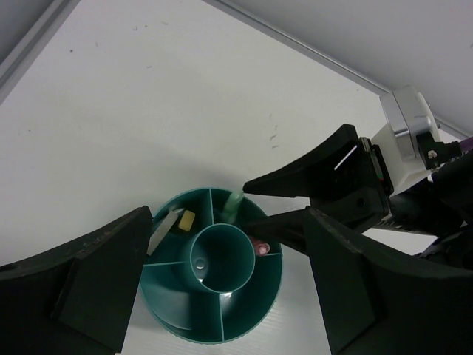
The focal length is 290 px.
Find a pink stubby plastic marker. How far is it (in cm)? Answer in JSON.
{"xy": [261, 248], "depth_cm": 29.5}
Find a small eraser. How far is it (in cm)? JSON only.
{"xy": [188, 218], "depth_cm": 32.5}
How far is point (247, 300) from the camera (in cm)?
32.5
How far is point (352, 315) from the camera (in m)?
0.088
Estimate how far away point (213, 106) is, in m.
0.460
